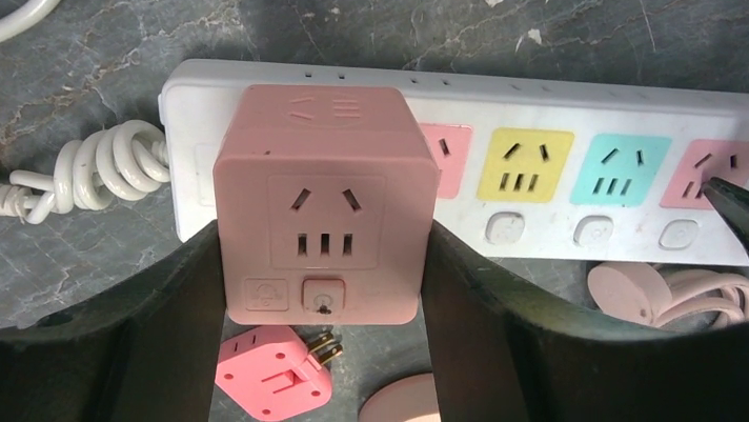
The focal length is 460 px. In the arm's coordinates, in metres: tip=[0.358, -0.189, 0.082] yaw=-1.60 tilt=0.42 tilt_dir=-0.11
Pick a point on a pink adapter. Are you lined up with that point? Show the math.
Pink adapter: at (325, 169)
Going straight down, the gripper lands at: (325, 227)
Offset right in the picture ≈ 0.000 m
Offset up in the picture ≈ 0.032 m
Picture right, in the arm's axes = (cos(yaw), sin(yaw)) = (cos(-1.60), sin(-1.60)) = (-0.029, -1.000)
Picture up, in the arm's axes = (-sin(yaw), cos(yaw)) = (1.000, -0.029)
Move = offset right · picture right + offset up · picture up = 0.000 · (-0.029, -1.000) + 0.032 · (1.000, -0.029) = (0.032, -0.001) m
Target = tip + move = (0.358, -0.189) + (0.032, -0.001) = (0.390, -0.190) m
Distance to move = √(0.032² + (-0.001)²) = 0.032 m
Lined up (within 0.02 m)? 0.032 ≥ 0.02, so no
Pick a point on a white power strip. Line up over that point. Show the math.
White power strip: at (554, 229)
Going straight down, the gripper lands at: (325, 227)
Offset right in the picture ≈ 0.104 m
Offset up in the picture ≈ -0.032 m
Picture right, in the arm's axes = (cos(yaw), sin(yaw)) = (cos(-1.60), sin(-1.60)) = (-0.029, -1.000)
Picture up, in the arm's axes = (-sin(yaw), cos(yaw)) = (1.000, -0.029)
Move = offset right · picture right + offset up · picture up = 0.104 · (-0.029, -1.000) + (-0.032) · (1.000, -0.029) = (-0.035, -0.103) m
Target = tip + move = (0.358, -0.189) + (-0.035, -0.103) = (0.323, -0.292) m
Distance to move = √((-0.035)² + (-0.103)²) = 0.109 m
Lined up before moving (within 0.02 m)? 0.109 ≥ 0.02, so no
